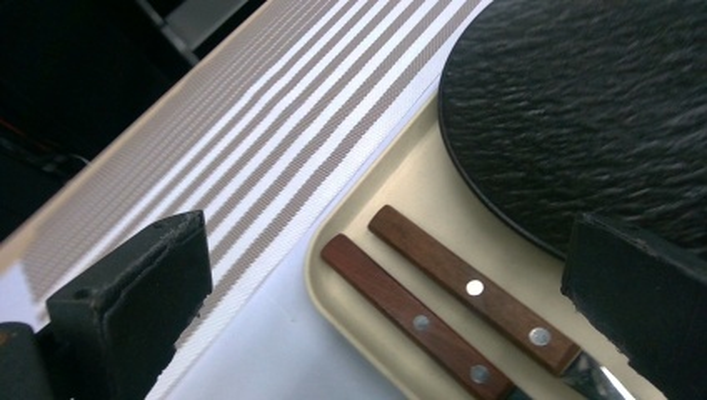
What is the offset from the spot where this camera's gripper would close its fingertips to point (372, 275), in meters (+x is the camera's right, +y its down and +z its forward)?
(-0.001, 0.026, 0.048)

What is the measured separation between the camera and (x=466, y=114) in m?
0.176

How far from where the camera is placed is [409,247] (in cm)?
16.0

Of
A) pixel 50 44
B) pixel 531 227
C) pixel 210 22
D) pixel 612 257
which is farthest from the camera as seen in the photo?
pixel 210 22

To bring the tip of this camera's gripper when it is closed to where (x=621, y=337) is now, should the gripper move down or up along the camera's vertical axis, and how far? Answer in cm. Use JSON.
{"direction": "down", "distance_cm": 2.1}

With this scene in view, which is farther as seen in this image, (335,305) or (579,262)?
(335,305)

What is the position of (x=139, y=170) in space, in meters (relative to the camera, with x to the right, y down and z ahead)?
(-0.182, -0.025, 0.305)

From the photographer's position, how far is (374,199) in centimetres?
19.5

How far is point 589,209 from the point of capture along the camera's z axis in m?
0.136

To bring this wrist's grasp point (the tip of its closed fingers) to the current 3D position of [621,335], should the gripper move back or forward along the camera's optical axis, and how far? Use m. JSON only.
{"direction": "back", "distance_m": 0.040}

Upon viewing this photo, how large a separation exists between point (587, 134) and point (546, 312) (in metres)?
0.080

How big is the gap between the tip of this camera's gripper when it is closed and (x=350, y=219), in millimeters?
79

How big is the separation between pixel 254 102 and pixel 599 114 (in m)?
0.237

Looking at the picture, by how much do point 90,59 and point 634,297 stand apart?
4.576ft

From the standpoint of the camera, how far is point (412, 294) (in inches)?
6.00

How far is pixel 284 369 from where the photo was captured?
6.60 inches

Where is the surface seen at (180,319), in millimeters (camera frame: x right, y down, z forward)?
(-36, 25, 76)

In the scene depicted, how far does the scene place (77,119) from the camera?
1.169 m

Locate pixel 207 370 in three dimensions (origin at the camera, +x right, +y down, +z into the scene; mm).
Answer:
(-74, 86, 182)

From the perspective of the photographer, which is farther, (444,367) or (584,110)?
(584,110)

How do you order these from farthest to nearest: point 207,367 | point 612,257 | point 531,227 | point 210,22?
1. point 210,22
2. point 207,367
3. point 531,227
4. point 612,257

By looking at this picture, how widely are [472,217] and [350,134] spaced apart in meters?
0.100

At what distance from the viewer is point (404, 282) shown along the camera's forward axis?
0.166 m

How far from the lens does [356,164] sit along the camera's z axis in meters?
0.218

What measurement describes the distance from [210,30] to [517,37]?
1.289m

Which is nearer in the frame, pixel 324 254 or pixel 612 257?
pixel 612 257

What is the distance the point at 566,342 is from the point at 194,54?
1451 millimetres
